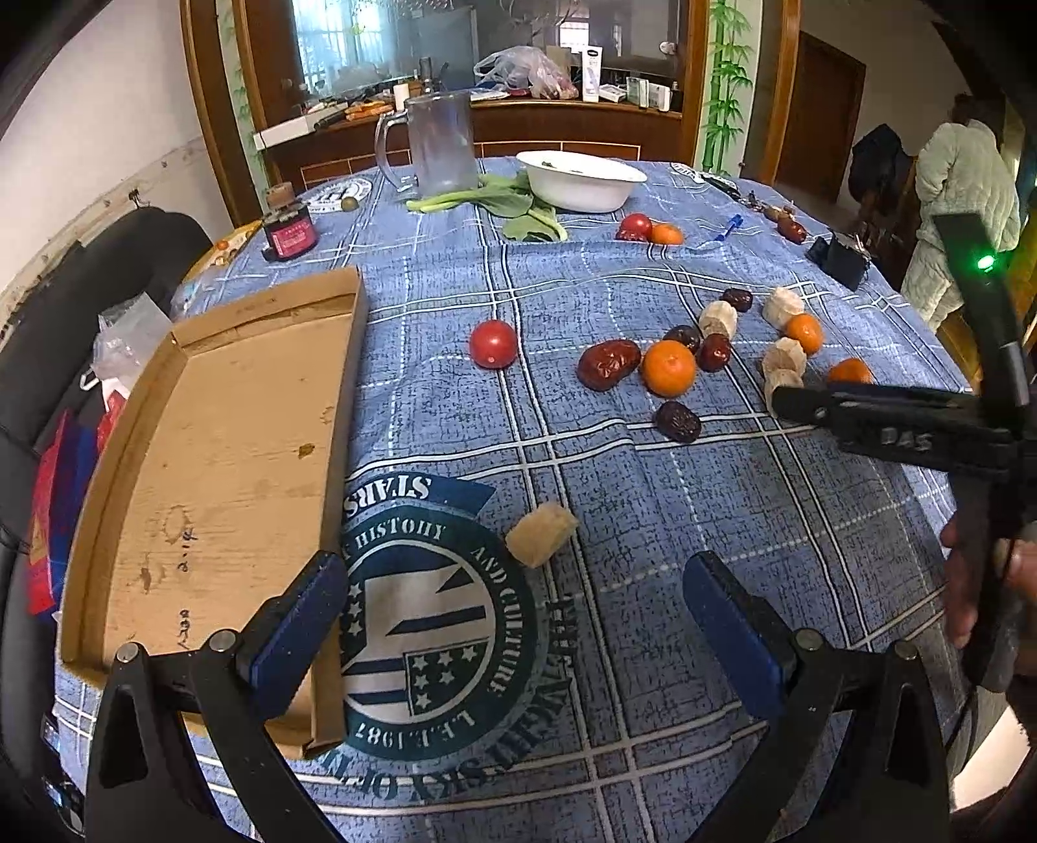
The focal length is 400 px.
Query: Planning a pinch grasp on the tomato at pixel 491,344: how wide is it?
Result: Around 2.9 centimeters, I'd say.
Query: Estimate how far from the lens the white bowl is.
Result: I'd estimate 34.7 centimeters.
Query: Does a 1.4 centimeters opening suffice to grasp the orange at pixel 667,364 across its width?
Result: no
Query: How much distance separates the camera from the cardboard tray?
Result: Roughly 19.3 centimeters from the viewpoint.
